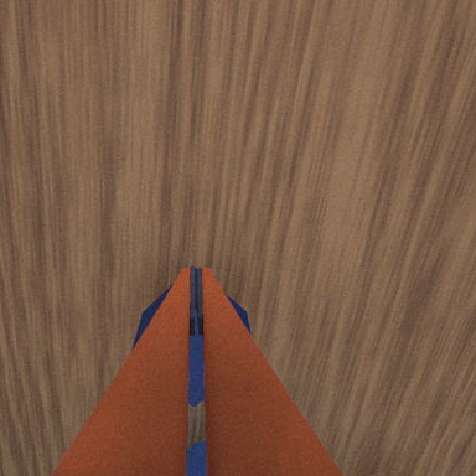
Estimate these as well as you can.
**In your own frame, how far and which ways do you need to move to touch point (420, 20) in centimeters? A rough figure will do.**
8 centimetres to the right / 7 centimetres up / 4 centimetres forward.

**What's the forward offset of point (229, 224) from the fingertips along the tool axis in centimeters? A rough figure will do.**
4 centimetres.

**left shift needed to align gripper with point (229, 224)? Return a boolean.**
False

